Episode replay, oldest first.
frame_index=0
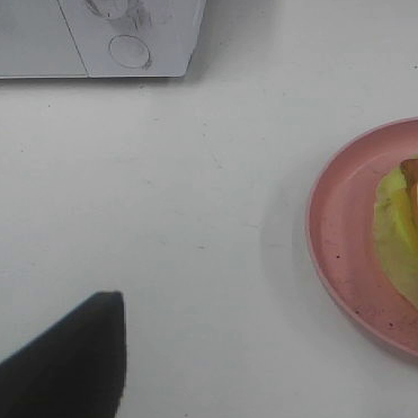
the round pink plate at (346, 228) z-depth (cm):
42.0
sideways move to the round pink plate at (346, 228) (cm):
right by 5.3
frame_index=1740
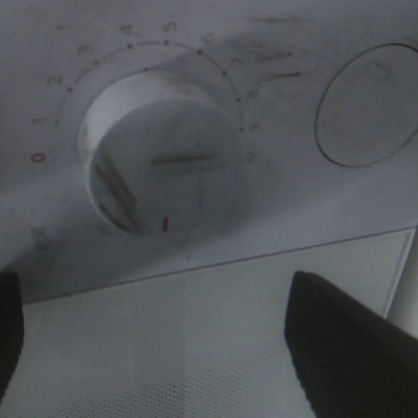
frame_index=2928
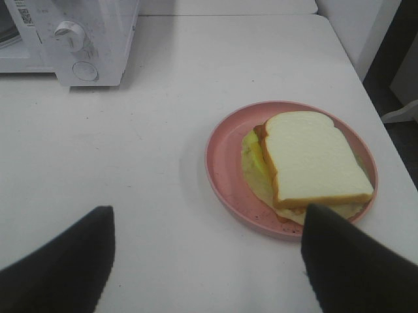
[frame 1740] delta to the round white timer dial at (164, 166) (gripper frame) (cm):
right by 0.3, up by 4.3, back by 1.0
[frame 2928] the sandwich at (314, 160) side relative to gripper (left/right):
right
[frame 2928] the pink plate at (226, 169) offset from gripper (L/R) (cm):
right by 2.8
